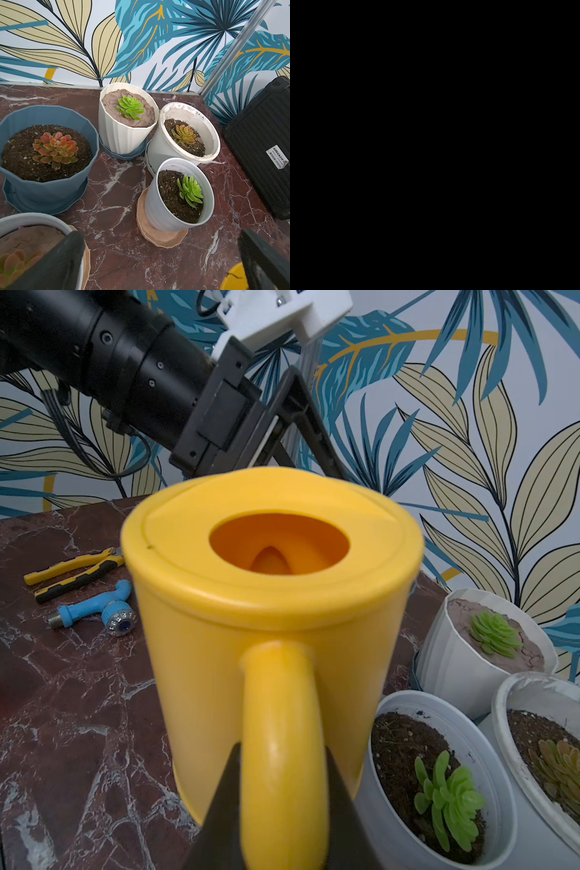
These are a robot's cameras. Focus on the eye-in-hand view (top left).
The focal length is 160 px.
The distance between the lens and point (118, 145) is 39.1 cm.
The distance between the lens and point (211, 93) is 82.0 cm.
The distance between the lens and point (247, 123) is 56.4 cm.
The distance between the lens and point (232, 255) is 39.8 cm.
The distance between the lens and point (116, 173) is 40.8 cm.
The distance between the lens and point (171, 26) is 51.2 cm.
